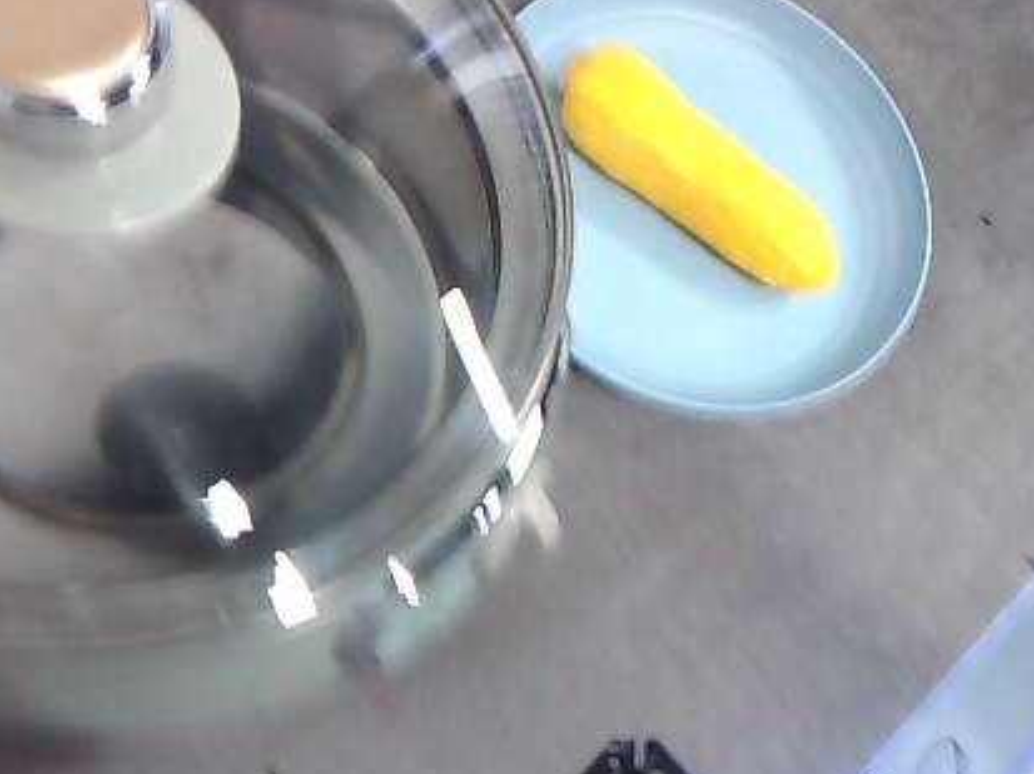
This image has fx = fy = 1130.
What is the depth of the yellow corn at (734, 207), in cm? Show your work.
Real size ≈ 13.6 cm
Edges: (569, 66), (826, 286)
Size in the image = √((826 - 569)² + (286 - 66)²) = 338 px
Distance = focal length · real size / size in the image = 1130 · 13.6 / 338 = 45.5 cm
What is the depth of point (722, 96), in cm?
49.4
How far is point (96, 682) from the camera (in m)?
0.268
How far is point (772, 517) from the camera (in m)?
0.459
